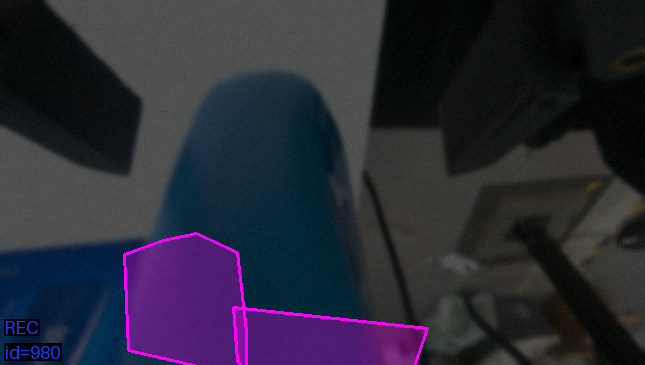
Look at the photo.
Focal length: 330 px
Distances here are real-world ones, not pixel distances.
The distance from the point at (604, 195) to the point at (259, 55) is 1.975 metres.
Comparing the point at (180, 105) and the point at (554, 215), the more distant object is the point at (554, 215).
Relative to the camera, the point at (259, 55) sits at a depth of 0.230 metres.
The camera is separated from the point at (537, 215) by 1.632 metres.
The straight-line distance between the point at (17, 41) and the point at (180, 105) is 0.194 metres.
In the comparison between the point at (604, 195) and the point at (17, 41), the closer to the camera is the point at (17, 41).
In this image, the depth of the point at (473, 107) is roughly 0.078 metres.
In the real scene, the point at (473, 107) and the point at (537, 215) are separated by 1.873 metres, point to point.
